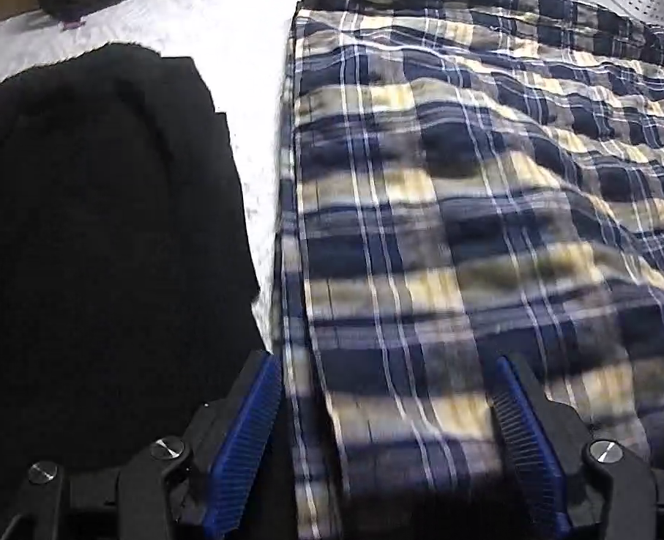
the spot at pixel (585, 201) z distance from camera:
14.9 cm.
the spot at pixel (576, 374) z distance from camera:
11.6 cm.
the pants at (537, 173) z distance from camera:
15.1 cm.
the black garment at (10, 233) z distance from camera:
13.1 cm.
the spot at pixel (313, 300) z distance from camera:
13.4 cm.
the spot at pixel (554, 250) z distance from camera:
13.3 cm.
